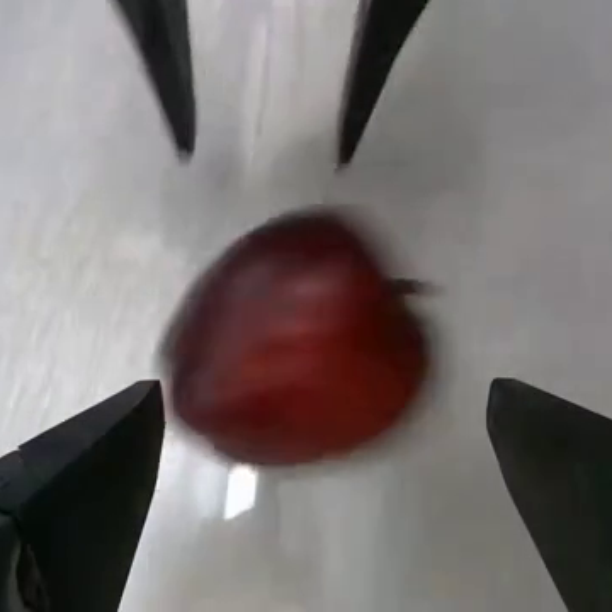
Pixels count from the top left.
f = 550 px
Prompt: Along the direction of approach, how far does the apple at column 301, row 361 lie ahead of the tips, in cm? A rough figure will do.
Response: 3 centimeters

